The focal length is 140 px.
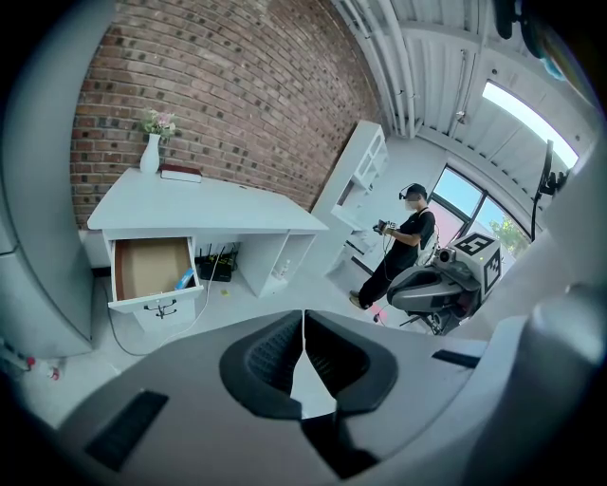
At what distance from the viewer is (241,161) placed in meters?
1.00

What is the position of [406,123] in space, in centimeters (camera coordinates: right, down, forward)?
(193.5, -225.8, 194.8)

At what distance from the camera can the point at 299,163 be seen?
145.1 cm

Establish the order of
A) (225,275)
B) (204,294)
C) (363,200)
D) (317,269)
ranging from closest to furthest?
(204,294) < (225,275) < (317,269) < (363,200)

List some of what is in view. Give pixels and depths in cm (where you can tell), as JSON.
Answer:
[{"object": "white vase", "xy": [150, 155]}, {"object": "dark book", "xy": [181, 174], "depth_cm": 61.6}]

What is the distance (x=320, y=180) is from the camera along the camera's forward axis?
189.9cm

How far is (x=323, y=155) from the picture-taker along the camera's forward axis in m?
1.64

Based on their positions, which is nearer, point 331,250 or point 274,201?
point 274,201

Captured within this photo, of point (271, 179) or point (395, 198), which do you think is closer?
point (271, 179)

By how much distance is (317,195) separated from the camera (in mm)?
2033

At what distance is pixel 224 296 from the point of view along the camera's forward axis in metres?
1.07

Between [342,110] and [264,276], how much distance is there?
204.3 cm

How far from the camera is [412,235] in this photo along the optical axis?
1304 millimetres

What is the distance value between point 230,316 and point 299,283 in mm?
884

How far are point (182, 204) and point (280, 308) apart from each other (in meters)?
1.12

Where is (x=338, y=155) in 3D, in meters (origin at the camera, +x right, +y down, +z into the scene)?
(0.467, -1.224, 1.827)

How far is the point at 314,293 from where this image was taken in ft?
5.42

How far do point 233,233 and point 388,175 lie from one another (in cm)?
328.8
